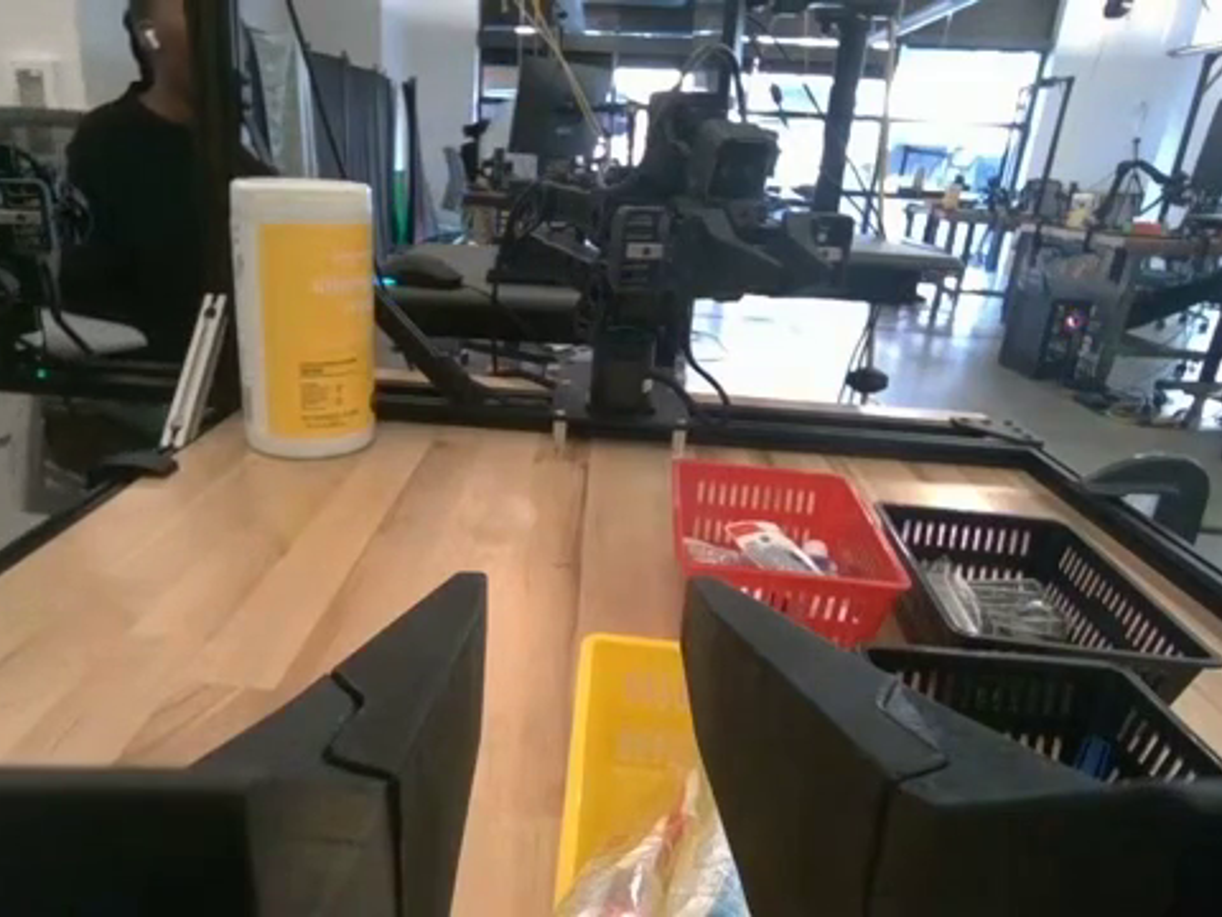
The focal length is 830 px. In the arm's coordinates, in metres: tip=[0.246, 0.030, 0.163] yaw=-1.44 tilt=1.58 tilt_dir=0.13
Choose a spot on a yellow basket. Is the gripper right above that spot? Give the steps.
Yellow basket: pixel (635, 752)
Going straight down, the gripper lands: below the picture
Offset right in the picture ≈ 0.044 m
Offset up in the picture ≈ 0.183 m
Picture right, in the arm's axes = (cos(yaw), sin(yaw)) = (cos(-1.44), sin(-1.44)) = (0.130, -0.991)
Picture up, in the arm's axes = (-sin(yaw), cos(yaw)) = (0.991, 0.130)
Move = offset right · picture right + offset up · picture up = 0.044 · (0.130, -0.991) + 0.183 · (0.991, 0.130) = (0.187, -0.020) m
Goal = tip + move = (0.246, 0.030) + (0.187, -0.020) = (0.433, 0.010) m
Distance to move = √(0.187² + (-0.020)²) = 0.188 m
Lined up (within 0.02 m)? 0.188 ≥ 0.02, so no
